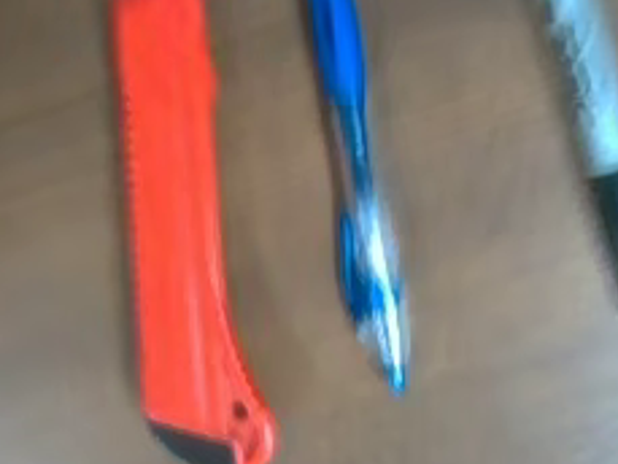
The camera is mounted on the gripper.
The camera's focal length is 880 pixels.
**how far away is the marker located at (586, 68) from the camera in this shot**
Around 23.2 centimeters.

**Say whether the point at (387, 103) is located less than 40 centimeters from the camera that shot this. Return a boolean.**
True

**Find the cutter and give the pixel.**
(179, 230)

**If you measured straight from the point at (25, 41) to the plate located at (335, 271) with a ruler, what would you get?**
Not in view.

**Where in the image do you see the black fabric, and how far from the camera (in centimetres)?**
Not in view.

